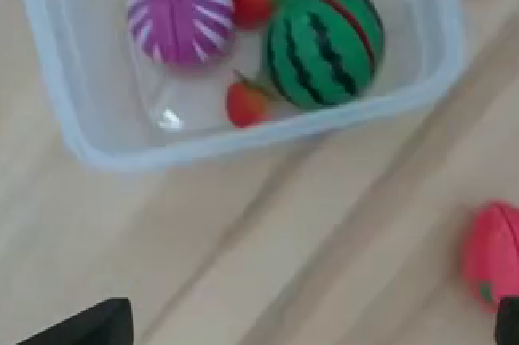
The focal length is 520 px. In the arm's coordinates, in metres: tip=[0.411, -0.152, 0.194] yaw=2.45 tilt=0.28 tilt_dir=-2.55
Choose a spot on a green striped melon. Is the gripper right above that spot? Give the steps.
Green striped melon: pixel (324, 45)
Where the gripper would land: (264, 241)
Offset right in the picture ≈ 0.026 m
Offset up in the picture ≈ 0.097 m
Picture right, in the arm's axes = (cos(yaw), sin(yaw)) = (cos(2.45), sin(2.45)) = (-0.770, 0.638)
Picture up, in the arm's axes = (-sin(yaw), cos(yaw)) = (-0.638, -0.770)
Move = offset right × picture right + offset up × picture up = 0.026 × (-0.770, 0.638) + 0.097 × (-0.638, -0.770) = (-0.082, -0.058) m
Target = tip + move = (0.411, -0.152) + (-0.082, -0.058) = (0.329, -0.210) m
Distance to move = √((-0.082)² + (-0.058)²) = 0.100 m
Lined up (within 0.02 m)? 0.100 ≥ 0.02, so no
